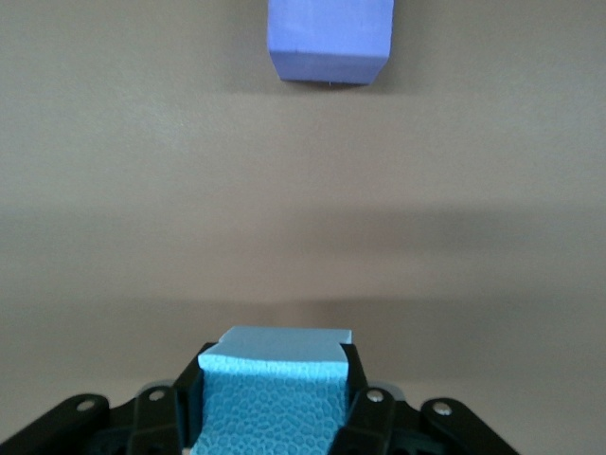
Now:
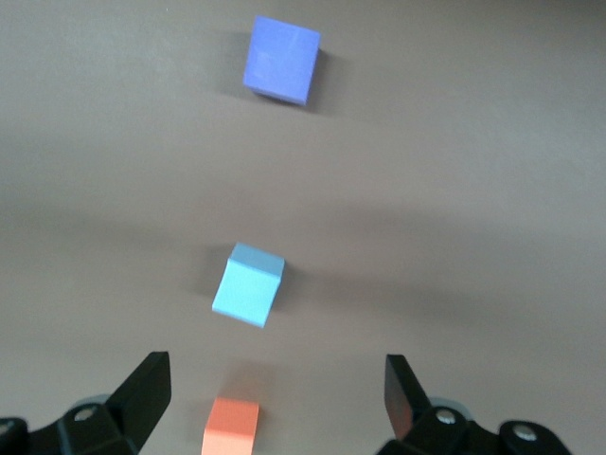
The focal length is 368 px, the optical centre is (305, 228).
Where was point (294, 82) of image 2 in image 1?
[366, 27]
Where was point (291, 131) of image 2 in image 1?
[354, 130]
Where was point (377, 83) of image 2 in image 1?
[484, 23]
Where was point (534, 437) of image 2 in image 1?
on the gripper
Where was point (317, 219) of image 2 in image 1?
[420, 265]
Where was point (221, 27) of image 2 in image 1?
out of view
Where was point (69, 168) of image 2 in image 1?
[15, 258]
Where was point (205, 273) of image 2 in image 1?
hidden
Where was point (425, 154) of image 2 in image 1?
[584, 122]
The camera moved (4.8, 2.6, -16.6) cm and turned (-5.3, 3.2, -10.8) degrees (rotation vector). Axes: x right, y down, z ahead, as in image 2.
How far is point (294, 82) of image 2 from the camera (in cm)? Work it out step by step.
Match in image 1: (366, 27)
Lens distortion: small
With the camera's turn undone = (366, 27) rotated by (5.3, -3.2, 10.8) degrees = (389, -3)
Disparity in x = 389 - 294 = 95 px
Pixels from centre = 389 - 305 = 84 px
Depth = (focal length · move right - pixels from centre · move ahead) / disparity = (368 · 4.8 - 84 · (-16.6)) / 95 = (1766.4 - (-1394.4)) / 95 = 3160.8 / 95 = 33.3 cm
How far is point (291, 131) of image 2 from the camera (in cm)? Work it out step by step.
Match in image 1: (354, 130)
Lens distortion: small
With the camera's turn undone = (354, 130) rotated by (5.3, -3.2, 10.8) degrees = (355, 103)
Disparity in x = 355 - 291 = 64 px
Pixels from centre = 355 - 305 = 50 px
Depth = (focal length · move right - pixels from centre · move ahead) / disparity = (368 · 4.8 - 50 · (-16.6)) / 64 = (1766.4 - (-830)) / 64 = 2596.4 / 64 = 40.6 cm
